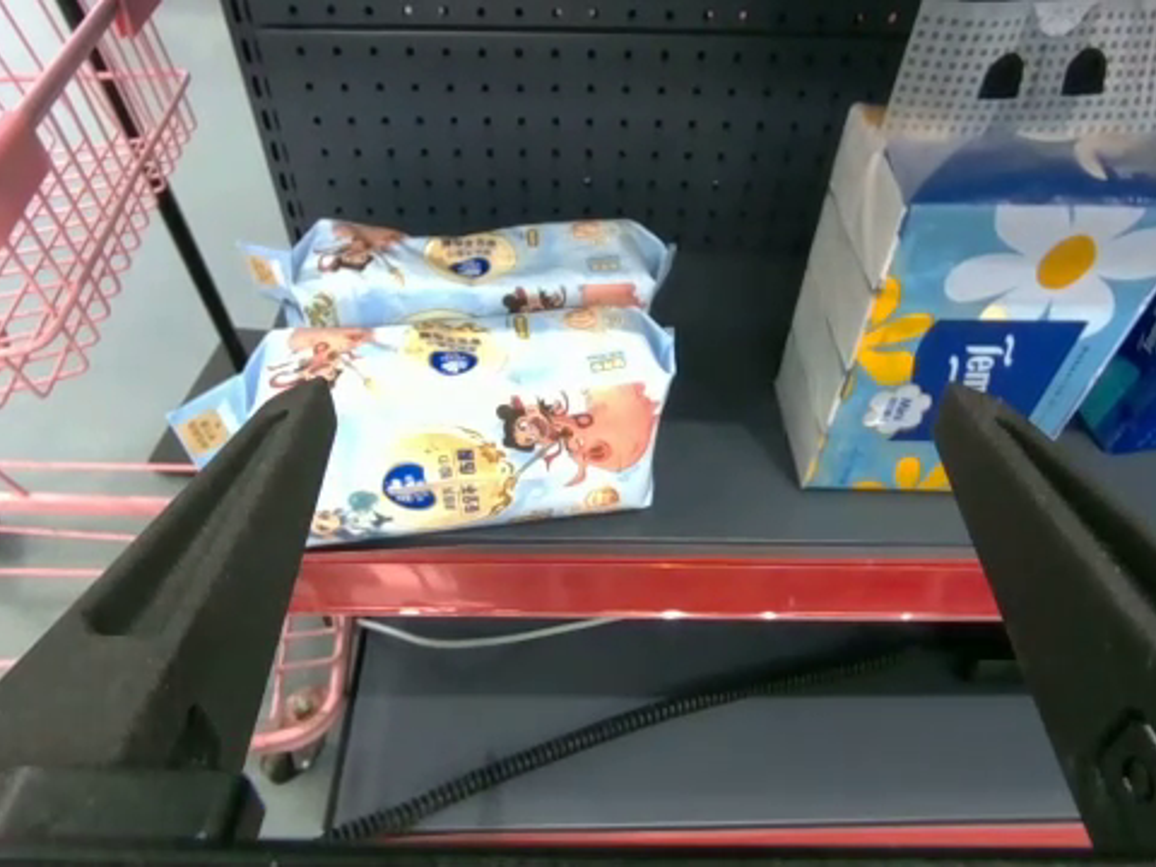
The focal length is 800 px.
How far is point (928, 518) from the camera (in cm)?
47.9
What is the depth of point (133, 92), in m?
0.490
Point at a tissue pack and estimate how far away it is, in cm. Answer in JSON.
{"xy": [502, 408], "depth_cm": 40.0}
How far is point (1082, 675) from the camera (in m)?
0.092
